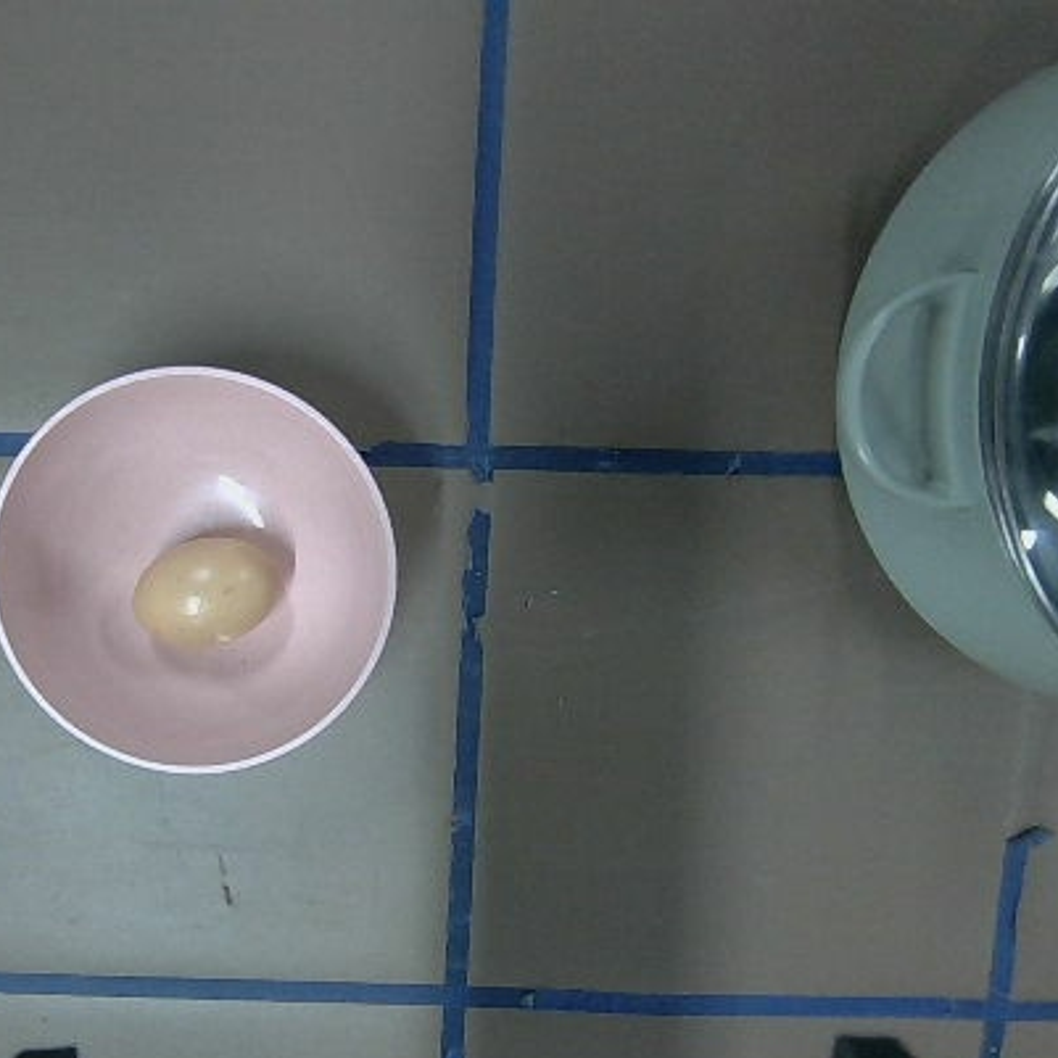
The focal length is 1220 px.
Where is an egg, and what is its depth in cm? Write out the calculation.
Position in the image: (212, 592)
Endpoints: (136, 603), (280, 583)
Span in pixels = sqrt((280 - 136)^2 + (603 - 583)^2) = 145 px
Real span ≈ 5.6 cm
Distance = focal length * real span / span in pixels = 1220 * 5.6 / 145 = 47.1 cm
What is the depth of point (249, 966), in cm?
53.8
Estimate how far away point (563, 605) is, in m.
0.509
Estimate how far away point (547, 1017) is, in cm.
54.1
